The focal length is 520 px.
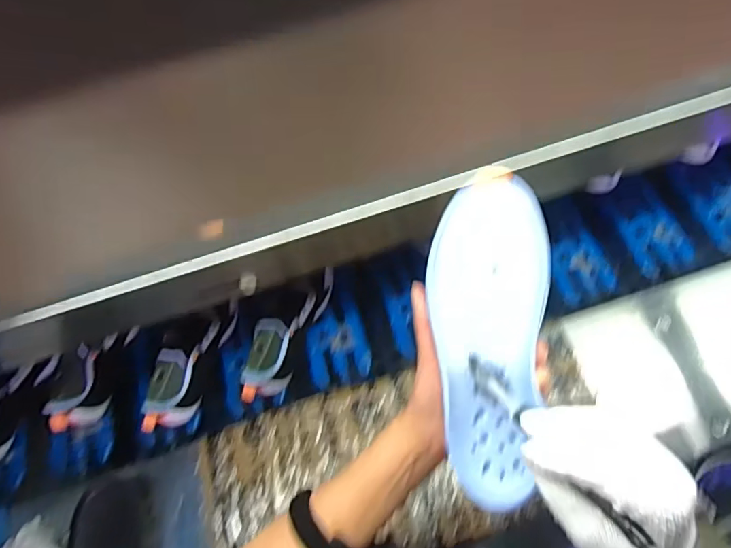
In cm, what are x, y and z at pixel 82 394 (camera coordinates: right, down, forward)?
(-41.9, 18.1, 82.9)

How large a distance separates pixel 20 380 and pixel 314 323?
0.45 meters

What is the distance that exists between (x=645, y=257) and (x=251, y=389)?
654mm

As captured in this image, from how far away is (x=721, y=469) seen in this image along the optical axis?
0.56 metres

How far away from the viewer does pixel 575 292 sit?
805 mm

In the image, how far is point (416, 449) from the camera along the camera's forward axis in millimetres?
429

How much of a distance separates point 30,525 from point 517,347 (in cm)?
74.3

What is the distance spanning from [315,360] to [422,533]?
30.1 cm

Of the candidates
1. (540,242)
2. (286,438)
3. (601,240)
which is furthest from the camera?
(601,240)

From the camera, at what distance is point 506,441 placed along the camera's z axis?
400 millimetres

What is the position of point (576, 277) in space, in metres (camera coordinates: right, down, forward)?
(0.345, 0.006, 0.821)

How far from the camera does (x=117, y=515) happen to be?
741 mm

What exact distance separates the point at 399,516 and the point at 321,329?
0.31m

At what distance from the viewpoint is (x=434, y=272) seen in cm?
41.7

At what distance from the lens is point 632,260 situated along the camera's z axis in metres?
0.82

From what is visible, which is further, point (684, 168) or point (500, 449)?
point (684, 168)

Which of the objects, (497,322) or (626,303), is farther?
(626,303)

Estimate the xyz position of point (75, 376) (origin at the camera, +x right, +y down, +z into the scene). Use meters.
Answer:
(-0.424, 0.151, 0.819)

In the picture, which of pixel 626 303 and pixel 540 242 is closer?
pixel 540 242

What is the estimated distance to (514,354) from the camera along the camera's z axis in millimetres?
400

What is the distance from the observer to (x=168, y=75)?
0.43 meters

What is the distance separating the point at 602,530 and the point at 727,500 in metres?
0.50

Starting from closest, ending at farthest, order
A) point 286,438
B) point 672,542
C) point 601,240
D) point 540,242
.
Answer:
point 672,542 < point 540,242 < point 286,438 < point 601,240
